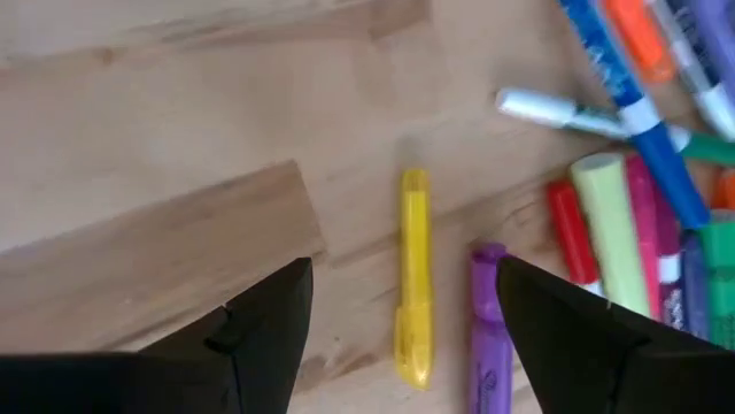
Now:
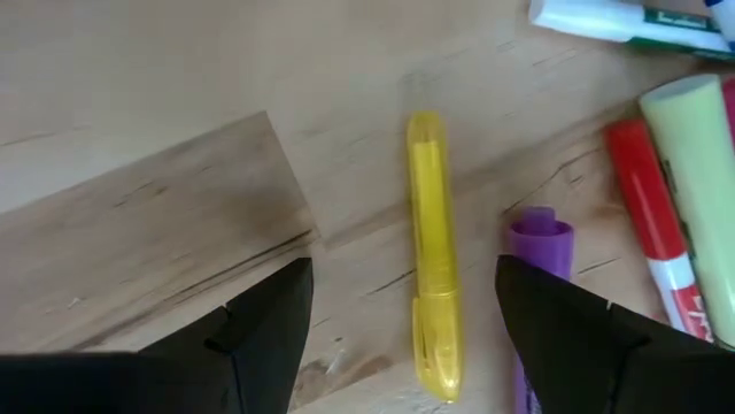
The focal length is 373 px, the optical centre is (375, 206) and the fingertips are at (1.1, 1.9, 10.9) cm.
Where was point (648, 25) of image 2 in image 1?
[577, 117]
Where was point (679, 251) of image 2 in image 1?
[594, 278]
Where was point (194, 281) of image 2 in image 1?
[227, 287]
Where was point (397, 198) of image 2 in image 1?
[390, 231]
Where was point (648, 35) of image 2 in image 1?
[576, 124]
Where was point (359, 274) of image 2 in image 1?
[356, 288]
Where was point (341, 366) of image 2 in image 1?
[337, 360]
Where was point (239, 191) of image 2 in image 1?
[269, 220]
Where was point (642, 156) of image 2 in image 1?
[570, 209]
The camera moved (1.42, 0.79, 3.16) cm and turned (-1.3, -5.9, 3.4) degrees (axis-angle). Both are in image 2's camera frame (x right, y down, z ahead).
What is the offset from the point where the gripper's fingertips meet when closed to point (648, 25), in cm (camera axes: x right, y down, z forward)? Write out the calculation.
Same point in image 1: (577, 117)
Lens distortion: small
With the camera's turn undone = (577, 117) rotated by (1.3, 5.9, -3.4) degrees = (625, 88)
Parallax in y = 88 − 25 = 63 px
Pixels from centre = 88 − 206 = -118 px
Depth = (focal length × move down − pixels from centre × move ahead) / parallax = (373 × 0.79 − (-118) × 3.16) / 63 = (294.67 − (-372.88)) / 63 = 667.55 / 63 = 10.6 cm
Right of the camera ≈ 7.9 cm
Down from the camera ≈ -5.2 cm
Offset = (right, down, depth) − fingertips = (7.9, -5.2, 10.6) − (1.1, 1.9, 10.9) = (6.8, -7.1, -0.3) cm
If I closed now, would that point be between the fingertips? no
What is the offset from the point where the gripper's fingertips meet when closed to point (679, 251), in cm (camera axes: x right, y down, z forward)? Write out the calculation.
Same point in image 1: (594, 278)
Lens distortion: small
With the camera's turn undone = (594, 278) rotated by (1.3, 5.9, -3.4) degrees = (652, 259)
Parallax in x = 652 − 679 = -27 px
Pixels from centre = 652 − 375 = 277 px
Depth = (focal length × move right − pixels from centre × move ahead) / parallax = (373 × 1.42 − 277 × 3.16) / (-27) = (529.66 − 875.32) / (-27) = -345.66 / (-27) = 12.8 cm
Right of the camera ≈ 10.6 cm
Down from the camera ≈ 1.6 cm
Offset = (right, down, depth) − fingertips = (10.6, 1.6, 12.8) − (1.1, 1.9, 10.9) = (9.5, -0.3, 1.9) cm
If I closed now, would that point be between the fingertips? no
